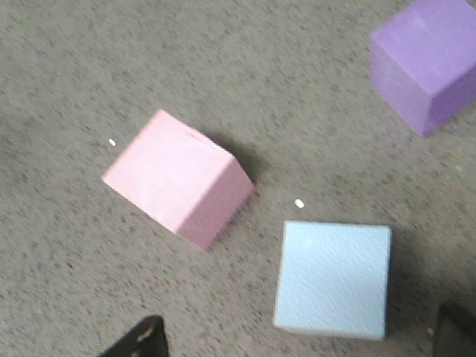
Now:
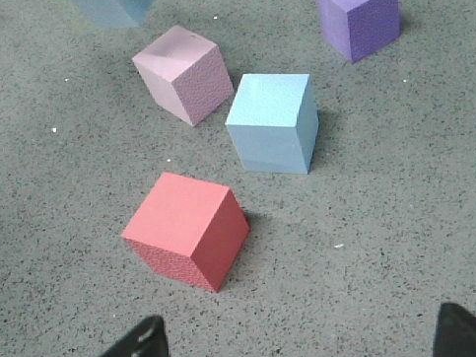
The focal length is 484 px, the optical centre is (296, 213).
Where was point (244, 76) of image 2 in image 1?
[289, 229]
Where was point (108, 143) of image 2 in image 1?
[85, 278]
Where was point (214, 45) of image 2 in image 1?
[228, 157]
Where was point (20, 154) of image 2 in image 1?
out of view
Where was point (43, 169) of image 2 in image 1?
[0, 322]
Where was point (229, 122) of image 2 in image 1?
[278, 323]
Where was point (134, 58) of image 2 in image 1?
[106, 179]
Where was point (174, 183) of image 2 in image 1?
out of view
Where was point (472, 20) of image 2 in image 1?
out of view
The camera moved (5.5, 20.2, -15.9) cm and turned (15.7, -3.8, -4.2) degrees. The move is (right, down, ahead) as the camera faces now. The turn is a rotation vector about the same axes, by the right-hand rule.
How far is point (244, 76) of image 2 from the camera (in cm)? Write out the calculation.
Same point in image 1: (289, 229)
Lens distortion: small
Corrected for the turn = (289, 229) rotated by (-15.7, 3.8, 4.2) degrees = (315, 367)
Disparity in y = 367 - 76 = 291 px
Pixels from centre = 367 - 213 = 154 px
Depth = (focal length * move down - pixels from centre * move ahead) / disparity = (484 * 20.2 - 154 * (-15.9)) / 291 = (9776.8 - (-2448.6)) / 291 = 12225.4 / 291 = 42.0 cm
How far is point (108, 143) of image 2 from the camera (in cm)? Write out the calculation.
Same point in image 1: (85, 278)
Lens distortion: small
Corrected for the turn = (85, 278) rotated by (-15.7, 3.8, 4.2) degrees = (99, 402)
Disparity in y = 402 - 143 = 259 px
Pixels from centre = 402 - 213 = 189 px
Depth = (focal length * move down - pixels from centre * move ahead) / disparity = (484 * 20.2 - 189 * (-15.9)) / 259 = (9776.8 - (-3005.1)) / 259 = 12781.9 / 259 = 49.4 cm
